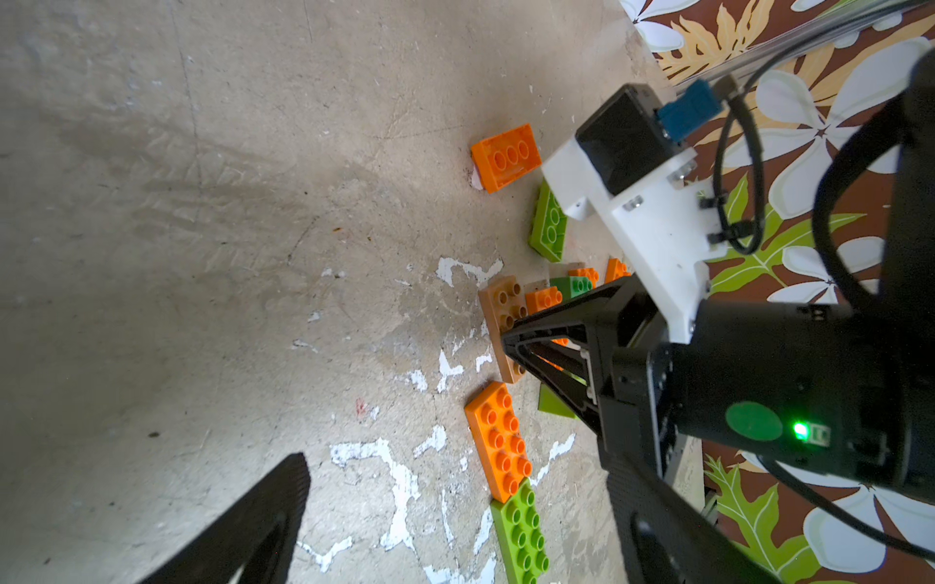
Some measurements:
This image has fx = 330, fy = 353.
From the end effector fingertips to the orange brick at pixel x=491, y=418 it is 11 centimetres.
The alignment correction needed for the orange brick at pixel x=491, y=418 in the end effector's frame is 2 centimetres to the right and 7 centimetres down.
